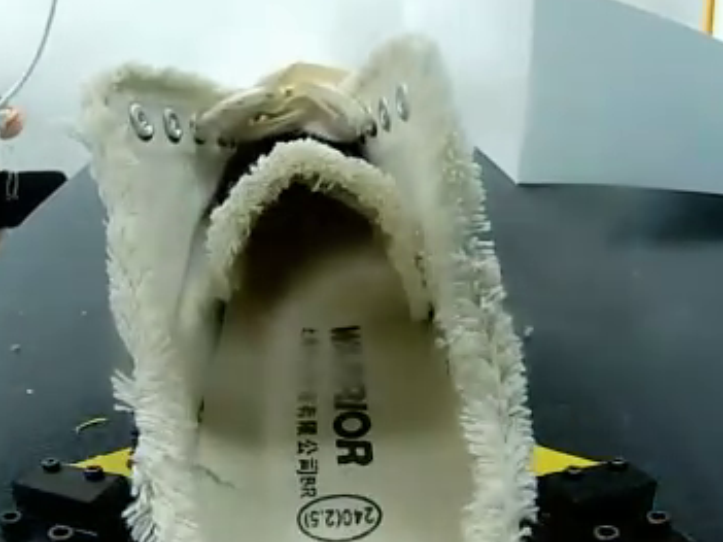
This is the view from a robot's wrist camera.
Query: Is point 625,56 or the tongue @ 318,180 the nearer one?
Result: the tongue @ 318,180
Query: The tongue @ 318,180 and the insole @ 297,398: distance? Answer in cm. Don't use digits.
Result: five centimetres
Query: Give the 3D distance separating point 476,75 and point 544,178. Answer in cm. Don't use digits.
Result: eleven centimetres
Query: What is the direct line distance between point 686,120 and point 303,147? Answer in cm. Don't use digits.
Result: thirty-three centimetres
